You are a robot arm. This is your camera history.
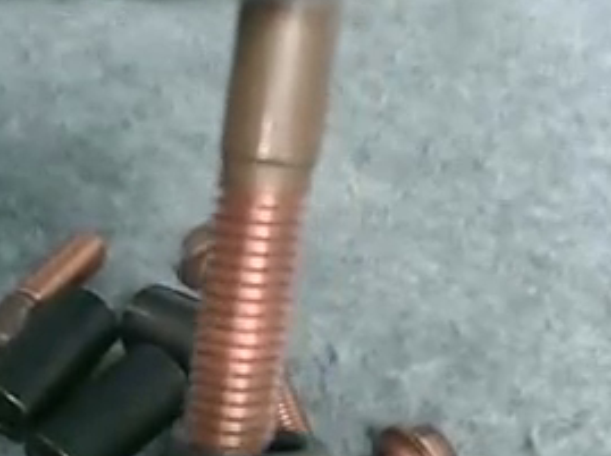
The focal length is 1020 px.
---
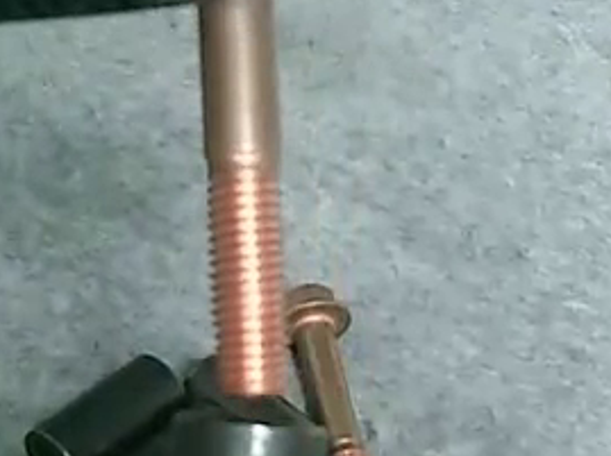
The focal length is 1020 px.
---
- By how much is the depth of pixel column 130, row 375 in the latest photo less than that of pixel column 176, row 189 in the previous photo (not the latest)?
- 2.0 inches
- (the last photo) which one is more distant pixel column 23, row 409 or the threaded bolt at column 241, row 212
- pixel column 23, row 409
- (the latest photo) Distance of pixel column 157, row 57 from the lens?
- 13.5 inches
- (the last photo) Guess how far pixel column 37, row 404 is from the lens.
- 9.1 inches
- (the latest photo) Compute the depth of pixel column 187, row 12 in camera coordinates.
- 14.4 inches
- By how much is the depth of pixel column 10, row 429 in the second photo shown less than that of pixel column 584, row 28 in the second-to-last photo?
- 6.0 inches
